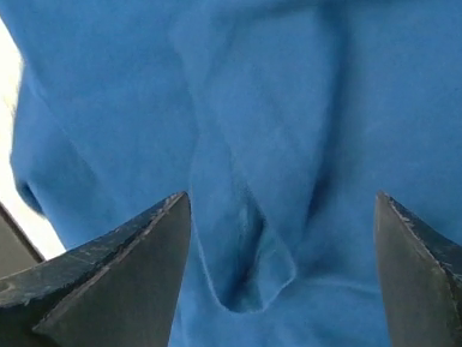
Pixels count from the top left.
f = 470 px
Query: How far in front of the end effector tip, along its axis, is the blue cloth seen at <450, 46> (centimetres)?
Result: approximately 6 centimetres
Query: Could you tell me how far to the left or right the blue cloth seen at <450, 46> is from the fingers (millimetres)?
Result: 64 millimetres right
